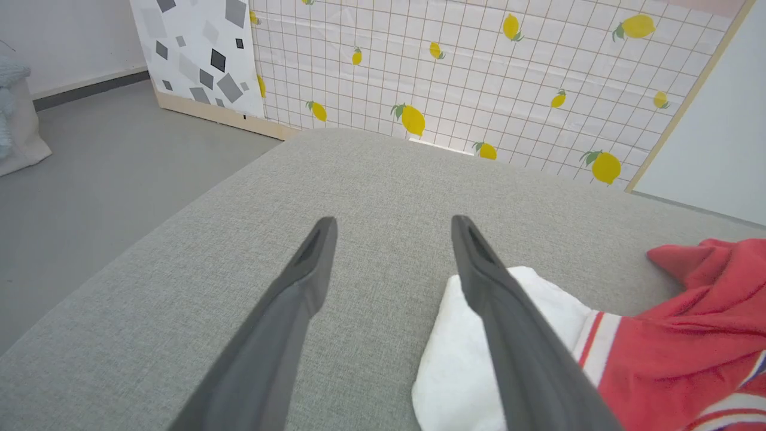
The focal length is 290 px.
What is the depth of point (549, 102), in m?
0.785
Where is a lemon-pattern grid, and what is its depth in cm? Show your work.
Location: (538, 84)
Edge pixels: (262, 94), (688, 94)
Apparent size = 688 - 262 = 426 px
True size ~ 124.3 cm
Distance from the camera = focal length * true size / apparent size = 290 * 124.3 / 426 = 84.6 cm
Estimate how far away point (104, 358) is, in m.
0.172
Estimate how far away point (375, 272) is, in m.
0.232
